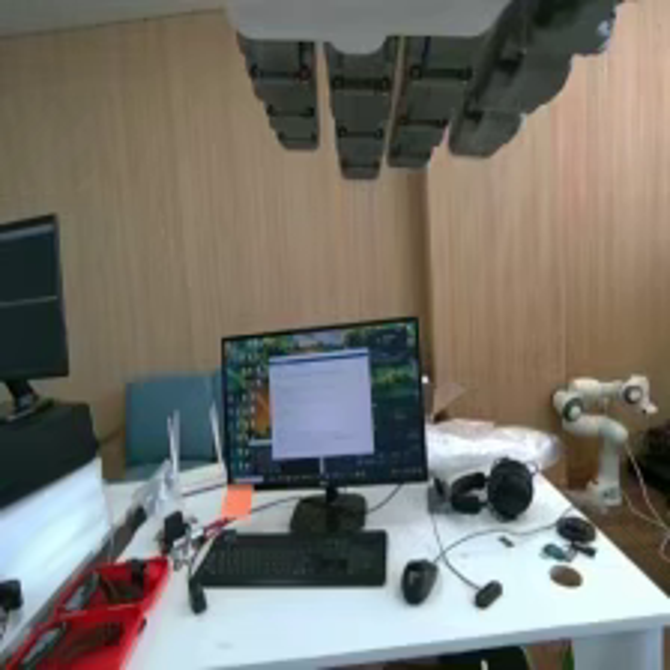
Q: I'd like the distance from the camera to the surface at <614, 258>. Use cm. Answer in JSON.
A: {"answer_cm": 266.2}
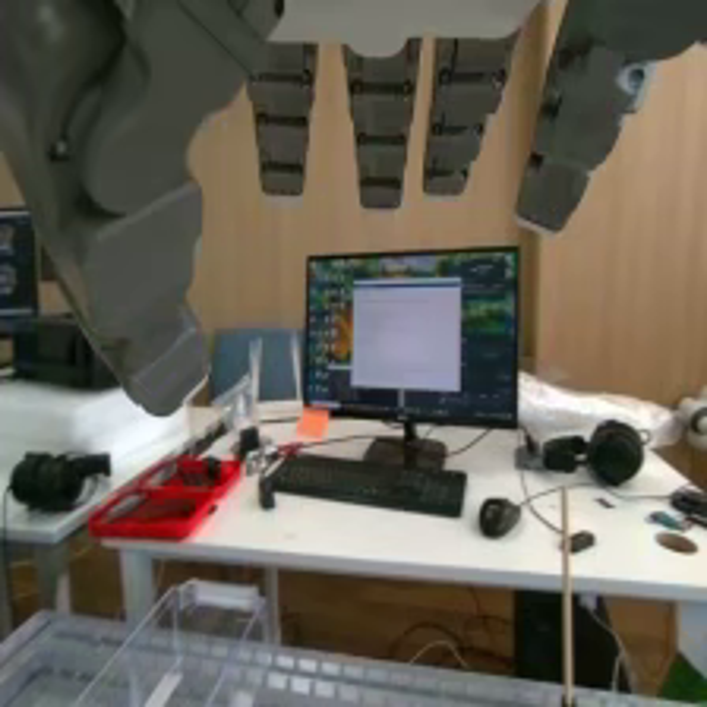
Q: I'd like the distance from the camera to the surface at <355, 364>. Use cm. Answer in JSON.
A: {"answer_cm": 112.0}
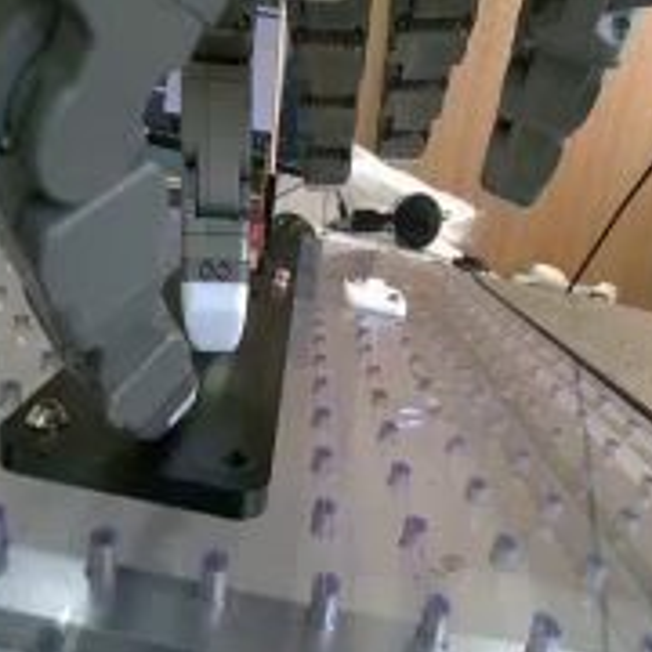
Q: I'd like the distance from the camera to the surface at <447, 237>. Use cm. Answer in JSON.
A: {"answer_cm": 127.6}
